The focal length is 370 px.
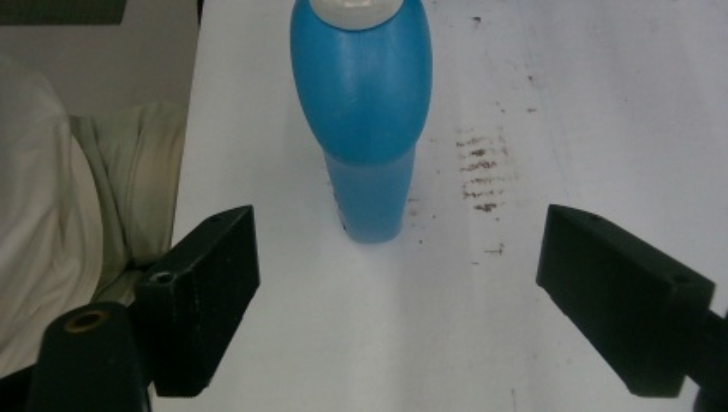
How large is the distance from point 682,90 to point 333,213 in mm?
305

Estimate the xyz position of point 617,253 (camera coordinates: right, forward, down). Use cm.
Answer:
(5.1, 7.4, 1.0)

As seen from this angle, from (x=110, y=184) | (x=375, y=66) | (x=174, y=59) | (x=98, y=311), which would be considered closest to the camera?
(x=98, y=311)

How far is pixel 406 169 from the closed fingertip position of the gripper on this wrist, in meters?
0.075

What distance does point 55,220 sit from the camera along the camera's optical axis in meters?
0.380

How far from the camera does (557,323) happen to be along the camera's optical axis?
0.833 ft

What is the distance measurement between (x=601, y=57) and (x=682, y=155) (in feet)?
0.340

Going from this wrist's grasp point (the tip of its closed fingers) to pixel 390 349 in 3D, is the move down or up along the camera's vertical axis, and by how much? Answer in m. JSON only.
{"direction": "down", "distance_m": 0.091}

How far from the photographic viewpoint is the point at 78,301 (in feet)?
1.252

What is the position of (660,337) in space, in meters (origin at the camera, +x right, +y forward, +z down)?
(0.053, 0.067, 0.024)

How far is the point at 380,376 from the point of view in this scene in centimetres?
24.9

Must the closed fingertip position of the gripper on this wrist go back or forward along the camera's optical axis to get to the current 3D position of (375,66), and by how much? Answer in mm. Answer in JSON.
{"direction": "forward", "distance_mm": 19}

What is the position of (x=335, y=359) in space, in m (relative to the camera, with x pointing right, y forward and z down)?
(-0.019, 0.253, 0.105)

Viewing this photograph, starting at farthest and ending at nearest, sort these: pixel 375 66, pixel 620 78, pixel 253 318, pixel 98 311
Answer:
pixel 620 78 > pixel 253 318 > pixel 375 66 > pixel 98 311

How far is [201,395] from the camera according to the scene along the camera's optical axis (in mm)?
251

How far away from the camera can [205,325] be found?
7.2cm

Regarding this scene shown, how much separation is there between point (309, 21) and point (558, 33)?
0.292 metres

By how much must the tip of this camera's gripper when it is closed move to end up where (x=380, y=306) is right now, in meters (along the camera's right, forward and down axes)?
(0.003, 0.151, 0.065)

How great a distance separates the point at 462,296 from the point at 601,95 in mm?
207

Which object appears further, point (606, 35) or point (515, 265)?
point (606, 35)

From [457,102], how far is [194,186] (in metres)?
0.227

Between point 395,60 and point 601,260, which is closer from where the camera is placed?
point 601,260

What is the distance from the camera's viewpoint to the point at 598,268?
0.079 meters

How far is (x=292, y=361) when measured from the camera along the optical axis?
25.4cm

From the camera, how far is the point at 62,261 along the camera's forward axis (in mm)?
383

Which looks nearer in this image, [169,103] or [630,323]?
[630,323]
